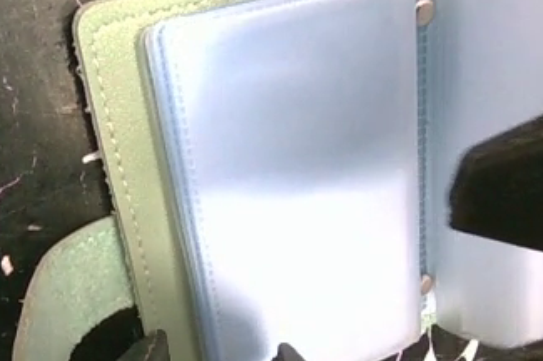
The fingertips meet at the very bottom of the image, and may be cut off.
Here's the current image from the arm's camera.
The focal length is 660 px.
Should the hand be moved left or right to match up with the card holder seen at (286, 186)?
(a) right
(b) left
a
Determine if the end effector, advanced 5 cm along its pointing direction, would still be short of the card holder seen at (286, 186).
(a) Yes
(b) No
b
